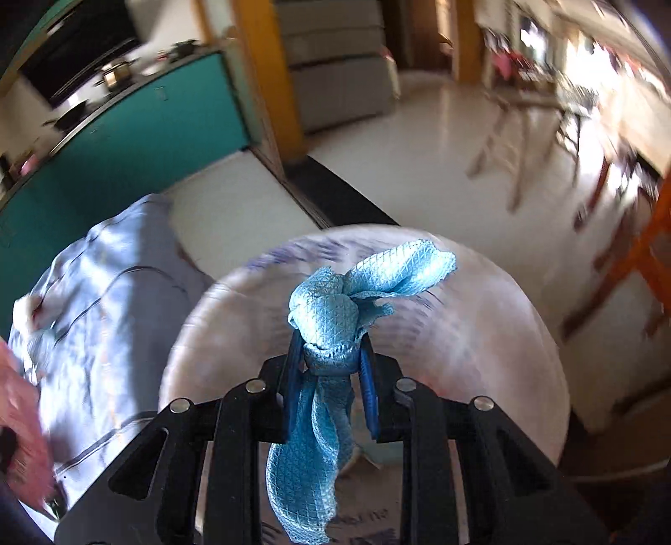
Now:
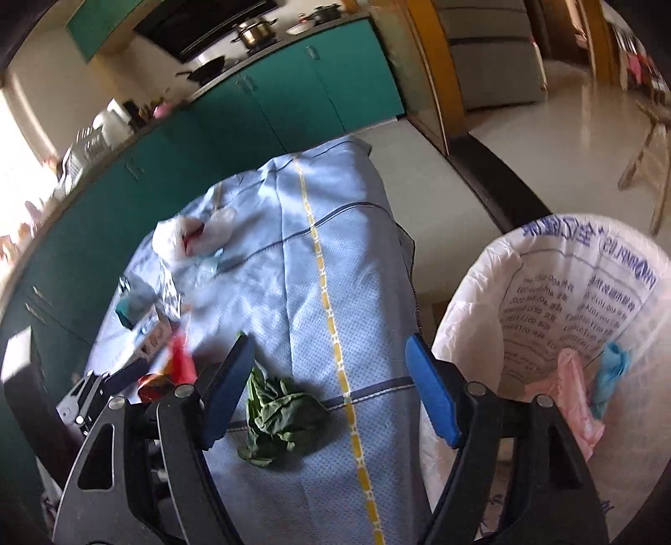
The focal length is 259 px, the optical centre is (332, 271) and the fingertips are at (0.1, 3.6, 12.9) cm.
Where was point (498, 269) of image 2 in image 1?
[216, 311]
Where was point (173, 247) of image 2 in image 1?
[27, 324]
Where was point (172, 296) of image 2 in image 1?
[30, 367]
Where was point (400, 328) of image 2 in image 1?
[145, 373]
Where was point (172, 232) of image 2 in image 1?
[24, 309]
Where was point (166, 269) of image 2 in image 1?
[24, 344]
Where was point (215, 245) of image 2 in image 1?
[52, 318]
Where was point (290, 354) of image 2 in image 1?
[91, 401]
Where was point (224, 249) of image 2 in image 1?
[57, 321]
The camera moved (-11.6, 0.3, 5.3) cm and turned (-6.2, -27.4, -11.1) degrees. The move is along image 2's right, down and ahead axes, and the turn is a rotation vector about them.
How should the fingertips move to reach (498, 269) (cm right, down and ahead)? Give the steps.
Match in image 1: (216, 311)
Lens distortion: too large to triangulate
Depth ≈ 15.8 cm
Right of the camera ≈ 11.9 cm
Down from the camera ≈ -0.2 cm
Offset = (right, down, depth) - fingertips = (11.9, -0.2, 15.8) - (0.1, 3.6, 12.9) = (11.8, -3.8, 2.9) cm
Between the fingers? no
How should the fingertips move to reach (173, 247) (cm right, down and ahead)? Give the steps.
Match in image 1: (27, 324)
Lens distortion: too large to triangulate
Depth ≈ 27.0 cm
Right of the camera ≈ -19.2 cm
Down from the camera ≈ -2.9 cm
Offset = (right, down, depth) - fingertips = (-19.2, -2.9, 27.0) - (0.1, 3.6, 12.9) = (-19.3, -6.5, 14.1) cm
Between the fingers? no
